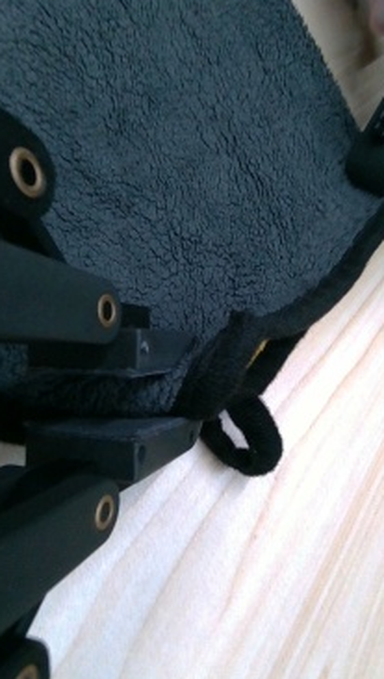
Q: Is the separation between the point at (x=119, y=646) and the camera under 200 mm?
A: yes
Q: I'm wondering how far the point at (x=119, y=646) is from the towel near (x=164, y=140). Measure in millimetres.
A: approx. 133 mm
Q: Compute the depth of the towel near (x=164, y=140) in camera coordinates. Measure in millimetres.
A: approx. 111 mm
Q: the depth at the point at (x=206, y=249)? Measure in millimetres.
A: approx. 112 mm
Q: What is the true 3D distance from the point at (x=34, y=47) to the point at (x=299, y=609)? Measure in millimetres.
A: approx. 175 mm
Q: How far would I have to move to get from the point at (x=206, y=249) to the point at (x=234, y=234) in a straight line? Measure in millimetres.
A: approx. 16 mm
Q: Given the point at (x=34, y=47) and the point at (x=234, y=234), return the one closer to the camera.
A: the point at (x=34, y=47)
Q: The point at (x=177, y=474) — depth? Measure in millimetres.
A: approx. 118 mm
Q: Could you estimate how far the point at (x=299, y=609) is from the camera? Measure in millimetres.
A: approx. 131 mm
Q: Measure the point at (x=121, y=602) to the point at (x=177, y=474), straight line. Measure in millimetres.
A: approx. 35 mm
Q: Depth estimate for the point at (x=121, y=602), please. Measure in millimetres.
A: approx. 103 mm
